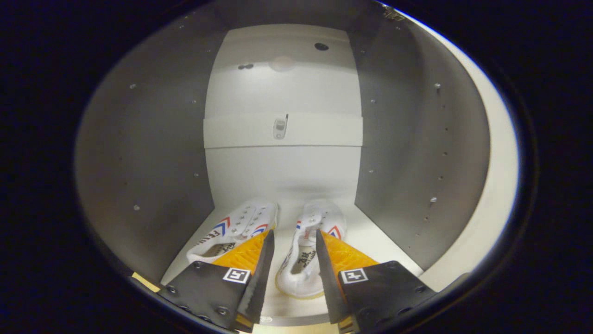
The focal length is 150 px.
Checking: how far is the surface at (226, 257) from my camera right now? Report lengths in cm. 8.7 cm.
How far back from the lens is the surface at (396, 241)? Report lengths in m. 0.180 m.
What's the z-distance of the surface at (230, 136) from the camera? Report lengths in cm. 27.0 cm.
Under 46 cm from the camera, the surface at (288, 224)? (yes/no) Yes.
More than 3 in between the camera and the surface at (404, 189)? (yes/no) Yes.
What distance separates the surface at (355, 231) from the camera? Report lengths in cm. 23.0 cm.
